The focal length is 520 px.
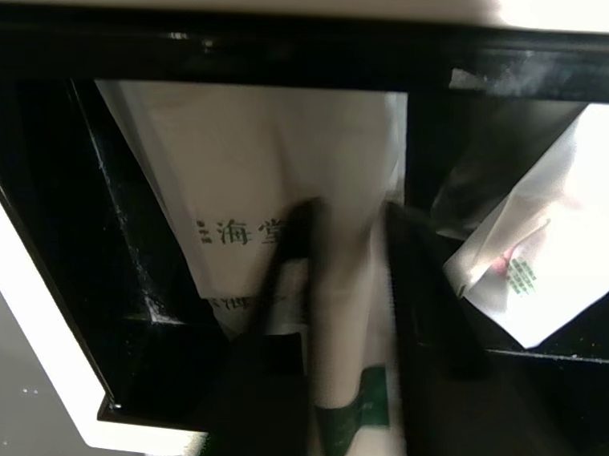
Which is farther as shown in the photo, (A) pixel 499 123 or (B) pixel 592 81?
(A) pixel 499 123

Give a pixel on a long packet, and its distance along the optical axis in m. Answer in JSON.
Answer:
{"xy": [244, 181], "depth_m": 0.127}

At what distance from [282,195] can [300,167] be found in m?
0.01

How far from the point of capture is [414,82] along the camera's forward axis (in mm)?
70

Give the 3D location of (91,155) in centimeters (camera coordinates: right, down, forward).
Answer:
(-6.0, -2.1, 14.9)

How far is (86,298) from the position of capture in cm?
15.2

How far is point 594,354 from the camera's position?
0.20m

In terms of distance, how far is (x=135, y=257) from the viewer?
0.601 ft

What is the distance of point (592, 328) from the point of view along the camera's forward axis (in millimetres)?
186

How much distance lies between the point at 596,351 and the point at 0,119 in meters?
0.20

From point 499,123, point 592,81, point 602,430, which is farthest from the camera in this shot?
point 602,430

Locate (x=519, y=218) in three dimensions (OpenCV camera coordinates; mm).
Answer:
(54, -2, 131)

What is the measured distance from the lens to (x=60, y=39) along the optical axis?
0.07 metres

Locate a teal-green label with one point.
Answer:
[355,421]

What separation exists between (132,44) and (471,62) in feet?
0.15

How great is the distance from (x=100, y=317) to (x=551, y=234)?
133 mm

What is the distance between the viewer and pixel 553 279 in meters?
0.14

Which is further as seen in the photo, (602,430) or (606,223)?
(602,430)

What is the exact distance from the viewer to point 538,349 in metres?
0.20
